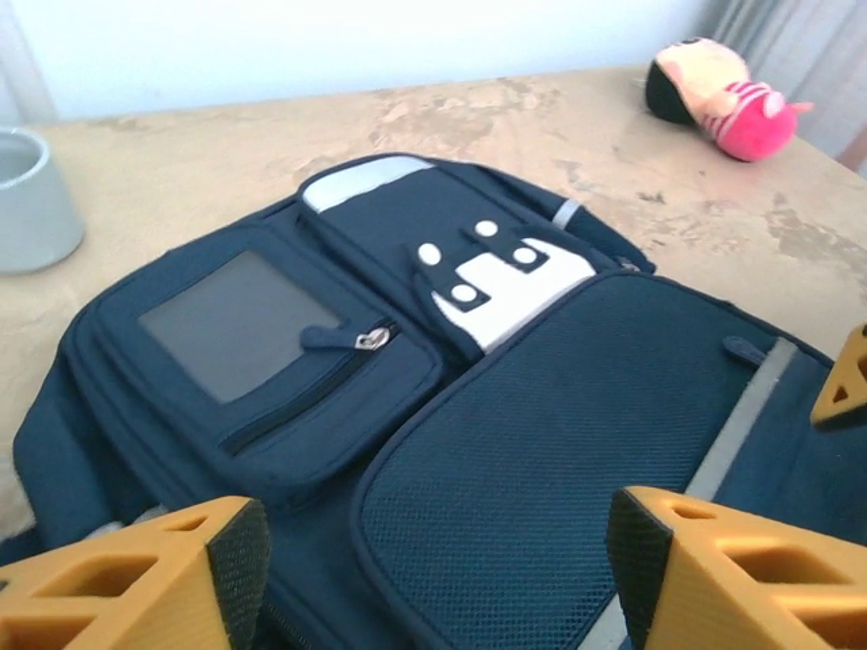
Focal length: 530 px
If a level laser beam moves upward across the image from its bottom, which of the grey strip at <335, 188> or the zip at <371, 341> does it cross first?
Answer: the zip
Measuring in pixels up from the bottom edge of the photo, is the zip at <371, 341> at a greater height than the grey strip?
Answer: no
